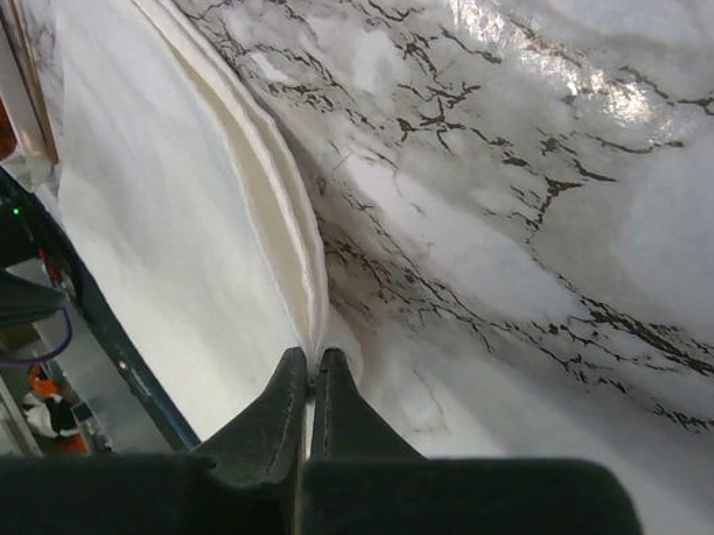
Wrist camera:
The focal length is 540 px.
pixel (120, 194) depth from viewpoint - 30.7 cm
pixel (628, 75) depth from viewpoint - 9.5 cm
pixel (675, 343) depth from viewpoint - 10.8 cm
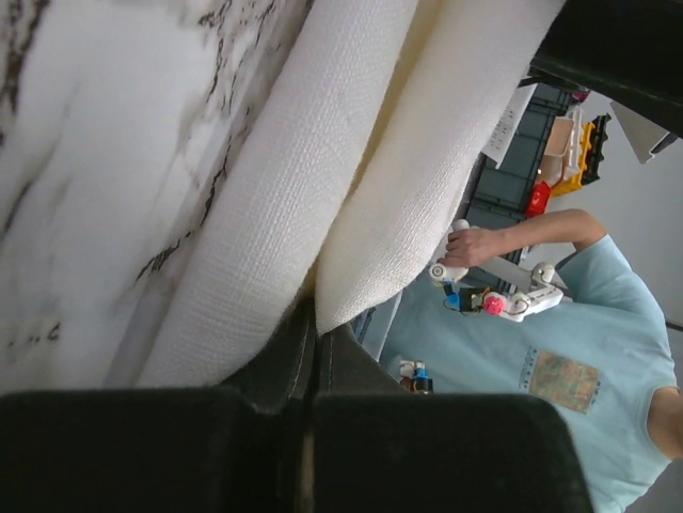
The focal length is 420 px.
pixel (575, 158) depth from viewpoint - 223.5 cm
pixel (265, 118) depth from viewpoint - 8.2 cm
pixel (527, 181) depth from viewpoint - 226.0 cm
